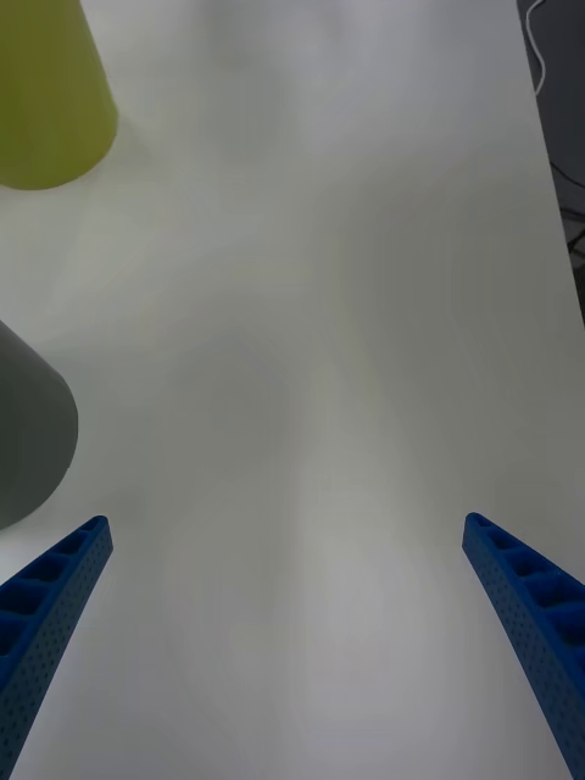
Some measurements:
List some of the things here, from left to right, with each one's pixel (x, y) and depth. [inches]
1. gray cup: [38, 410]; 13.4 in
2. yellow-green cup: [59, 120]; 16.7 in

